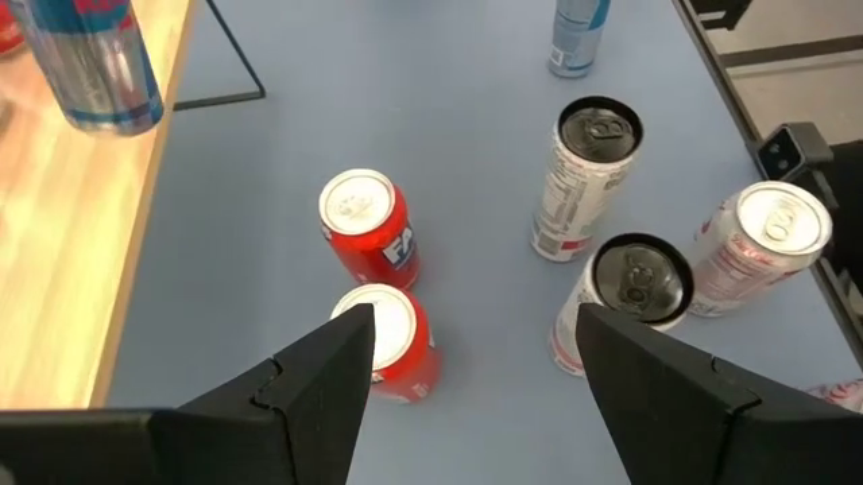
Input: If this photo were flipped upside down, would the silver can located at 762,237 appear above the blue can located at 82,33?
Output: yes
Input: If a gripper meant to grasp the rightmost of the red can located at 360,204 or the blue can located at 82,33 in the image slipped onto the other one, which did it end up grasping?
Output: the blue can
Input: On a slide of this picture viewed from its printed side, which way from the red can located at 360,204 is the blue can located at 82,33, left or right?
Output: left
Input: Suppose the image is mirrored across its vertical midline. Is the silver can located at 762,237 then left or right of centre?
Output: left
